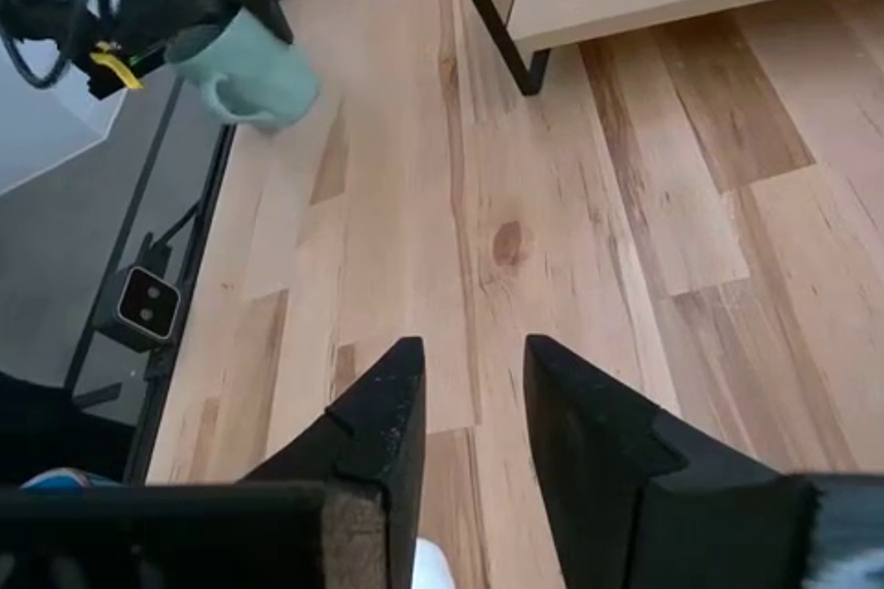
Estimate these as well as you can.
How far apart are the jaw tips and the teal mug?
Something like 0.441 m.

